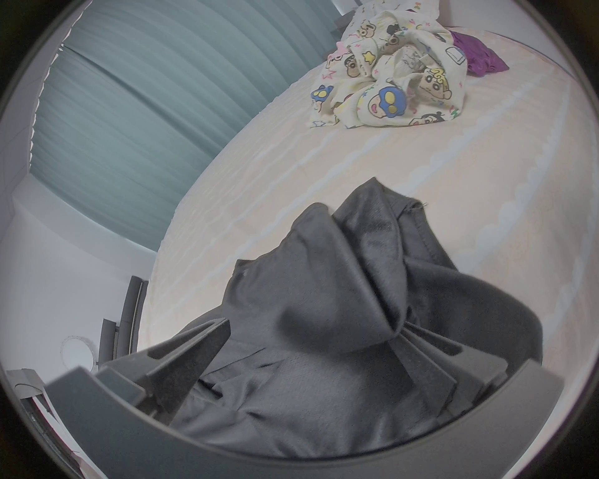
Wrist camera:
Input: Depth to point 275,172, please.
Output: approx. 267 mm
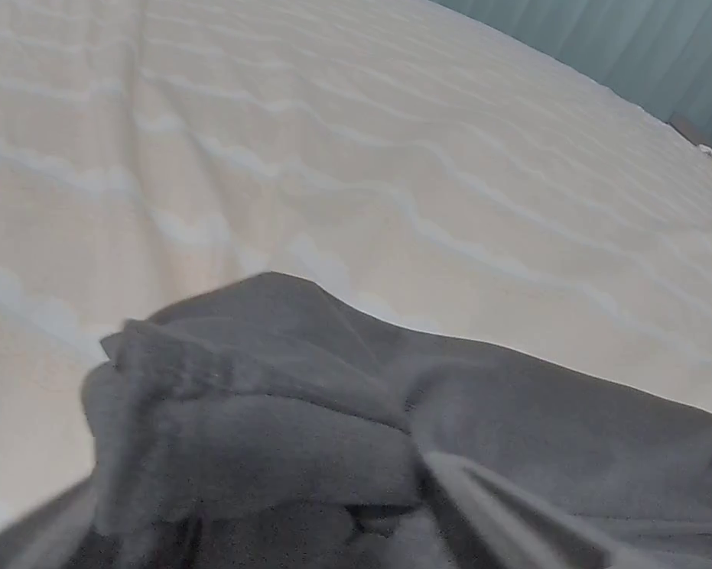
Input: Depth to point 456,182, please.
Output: approx. 301 mm
